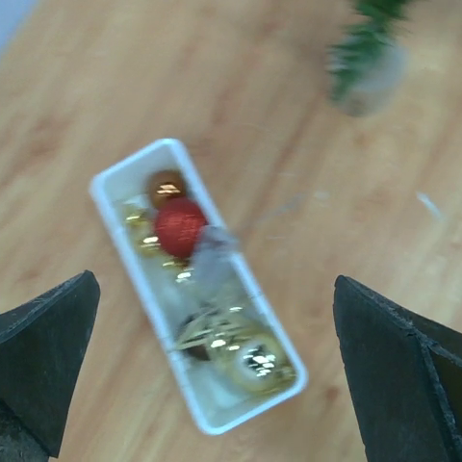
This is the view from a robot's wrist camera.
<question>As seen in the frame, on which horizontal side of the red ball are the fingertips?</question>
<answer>right</answer>
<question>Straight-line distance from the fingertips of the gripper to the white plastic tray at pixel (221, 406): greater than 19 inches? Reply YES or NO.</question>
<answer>NO</answer>
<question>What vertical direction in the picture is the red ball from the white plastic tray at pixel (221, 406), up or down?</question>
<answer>up</answer>
